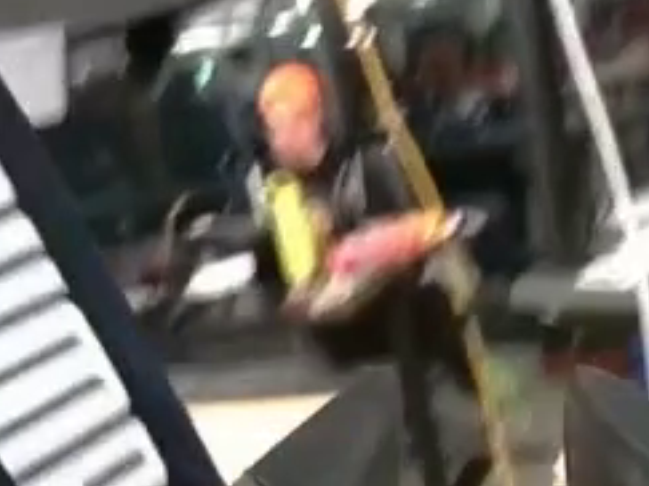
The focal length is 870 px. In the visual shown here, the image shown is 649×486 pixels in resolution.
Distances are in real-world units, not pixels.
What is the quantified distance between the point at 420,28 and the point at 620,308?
250.4 centimetres

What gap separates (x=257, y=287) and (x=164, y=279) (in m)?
0.32

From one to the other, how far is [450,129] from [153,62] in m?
1.12

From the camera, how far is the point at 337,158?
2.79 m

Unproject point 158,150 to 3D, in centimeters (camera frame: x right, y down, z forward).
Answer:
(-60.5, -33.9, 327.3)

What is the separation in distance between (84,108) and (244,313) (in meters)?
1.58

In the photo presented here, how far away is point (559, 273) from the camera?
0.92 metres

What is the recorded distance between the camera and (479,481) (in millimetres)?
2277

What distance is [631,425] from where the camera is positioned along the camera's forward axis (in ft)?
0.29

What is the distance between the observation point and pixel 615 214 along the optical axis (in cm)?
105.0

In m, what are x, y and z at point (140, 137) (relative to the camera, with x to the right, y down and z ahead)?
(-0.674, -0.389, 3.278)

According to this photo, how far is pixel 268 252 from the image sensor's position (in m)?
2.13

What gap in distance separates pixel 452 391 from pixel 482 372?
3.68 inches

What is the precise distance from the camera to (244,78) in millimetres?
3188

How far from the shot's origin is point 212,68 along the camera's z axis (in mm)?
3206

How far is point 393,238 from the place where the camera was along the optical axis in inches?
82.60

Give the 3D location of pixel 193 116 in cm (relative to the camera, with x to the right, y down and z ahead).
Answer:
(-47.2, -46.3, 323.8)
